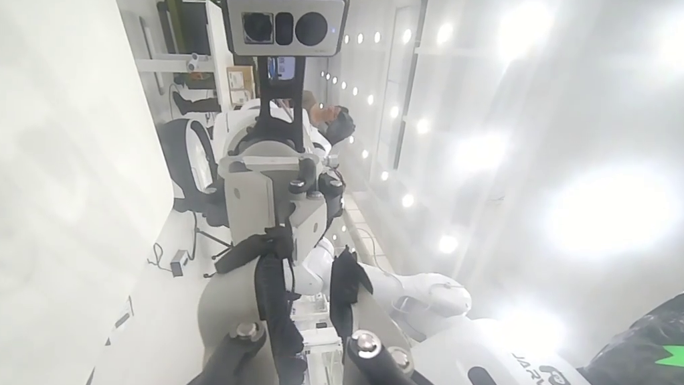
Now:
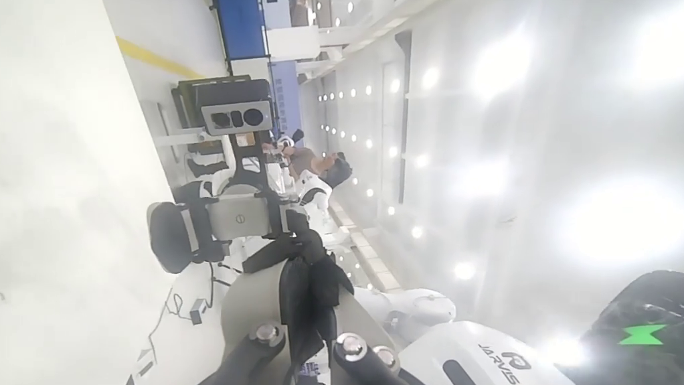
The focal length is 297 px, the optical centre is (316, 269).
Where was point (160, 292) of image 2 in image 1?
[139, 257]
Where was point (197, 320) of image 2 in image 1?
[177, 272]
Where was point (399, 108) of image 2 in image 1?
[407, 62]
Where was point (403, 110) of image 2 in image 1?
[410, 66]
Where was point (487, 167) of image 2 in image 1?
[489, 141]
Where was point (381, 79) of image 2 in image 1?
[393, 26]
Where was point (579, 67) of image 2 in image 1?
[603, 42]
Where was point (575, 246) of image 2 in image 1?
[560, 232]
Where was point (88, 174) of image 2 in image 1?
[40, 92]
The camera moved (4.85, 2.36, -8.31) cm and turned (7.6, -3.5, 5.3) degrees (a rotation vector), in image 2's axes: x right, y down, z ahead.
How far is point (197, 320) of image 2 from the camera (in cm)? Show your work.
Same point in image 1: (177, 272)
Lens distortion: small
Without the rotation = (177, 272) rotated by (-7.6, 3.5, -5.3) degrees = (200, 323)
Shift in x = 200 - 197 = 3 px, too small to triangulate
Depth by eye ≈ 255.6 cm
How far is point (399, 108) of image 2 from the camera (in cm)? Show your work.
Same point in image 1: (407, 62)
Lens distortion: small
Without the rotation = (407, 62) rotated by (-7.6, 3.5, -5.3) degrees = (402, 105)
Shift in x = 402 - 399 = 3 px, too small to triangulate
Depth by eye ≈ 605.5 cm
